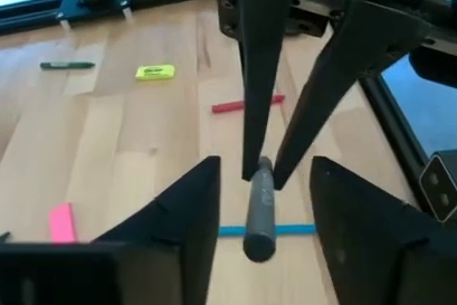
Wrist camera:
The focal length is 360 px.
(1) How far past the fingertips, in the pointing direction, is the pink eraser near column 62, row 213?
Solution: Approx. 200 millimeters
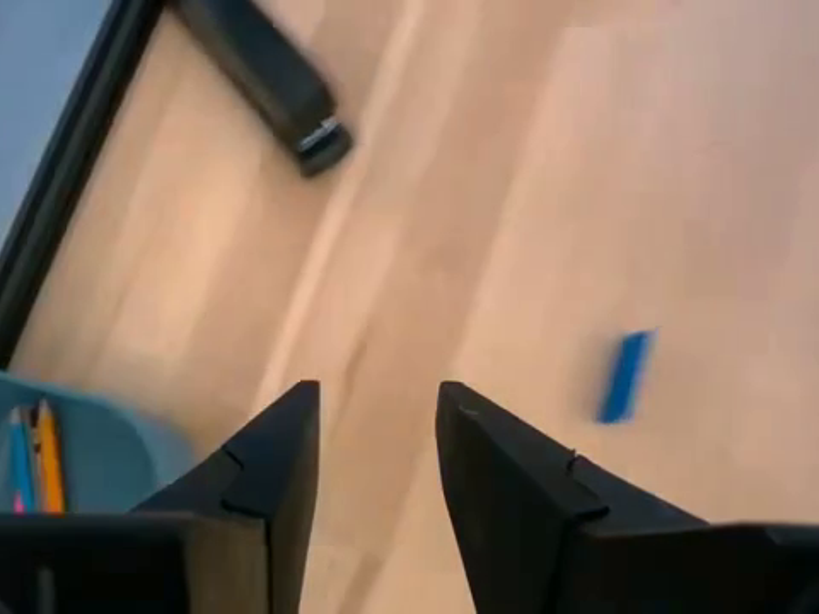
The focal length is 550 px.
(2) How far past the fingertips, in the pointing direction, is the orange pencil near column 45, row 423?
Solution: Approx. 169 millimeters
